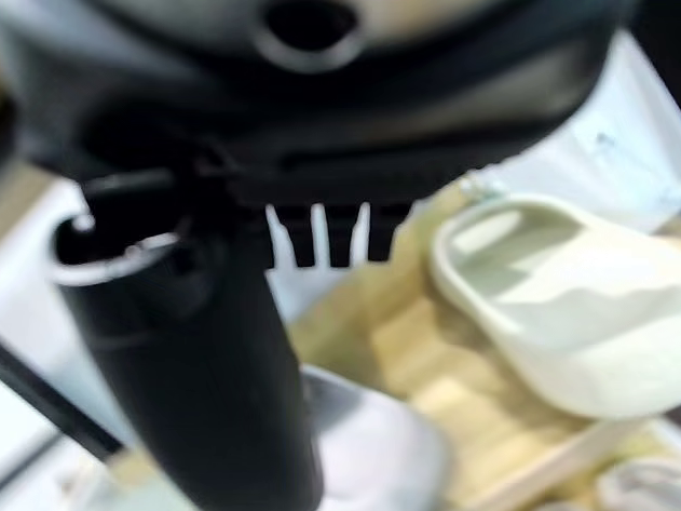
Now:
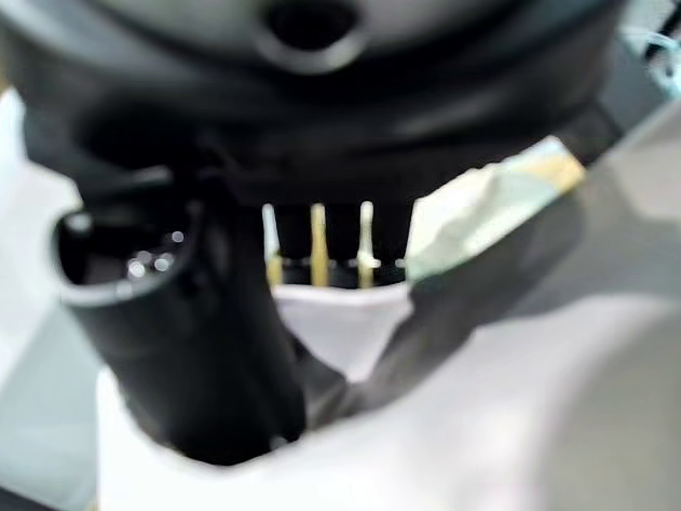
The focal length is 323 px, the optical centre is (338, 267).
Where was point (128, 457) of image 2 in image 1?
out of view
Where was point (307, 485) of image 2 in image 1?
out of view
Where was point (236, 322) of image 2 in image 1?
on the gripper
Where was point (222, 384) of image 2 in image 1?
on the gripper
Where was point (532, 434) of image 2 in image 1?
out of view
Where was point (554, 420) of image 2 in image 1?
out of view
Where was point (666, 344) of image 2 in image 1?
out of view
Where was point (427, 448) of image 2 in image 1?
out of view
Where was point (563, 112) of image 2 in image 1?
on the gripper
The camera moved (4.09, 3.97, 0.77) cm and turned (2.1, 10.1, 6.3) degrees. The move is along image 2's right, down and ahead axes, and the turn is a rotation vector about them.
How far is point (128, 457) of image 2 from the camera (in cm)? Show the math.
Match in image 1: out of view, so can't triangulate
Estimated depth: about 7.0 cm
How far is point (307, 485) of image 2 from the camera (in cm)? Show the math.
Match in image 1: out of view, so can't triangulate
Estimated depth: about 6.0 cm
